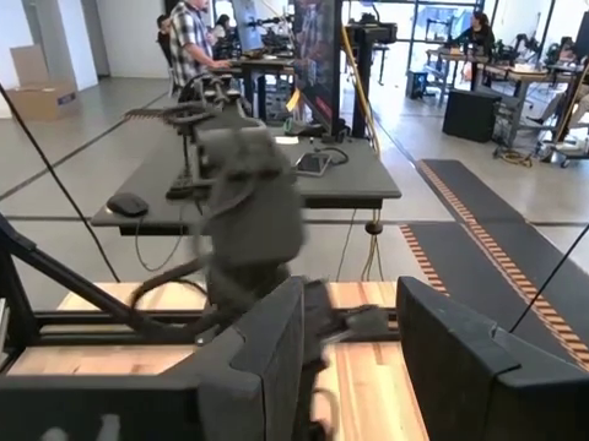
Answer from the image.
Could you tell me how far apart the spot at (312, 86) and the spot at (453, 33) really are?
534.8 cm

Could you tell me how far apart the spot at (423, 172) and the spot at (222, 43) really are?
234.3 cm

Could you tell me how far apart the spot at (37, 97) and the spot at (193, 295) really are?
568.1 cm

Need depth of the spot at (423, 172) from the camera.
405.2 cm

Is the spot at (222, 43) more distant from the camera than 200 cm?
Yep

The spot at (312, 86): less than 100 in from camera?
Yep

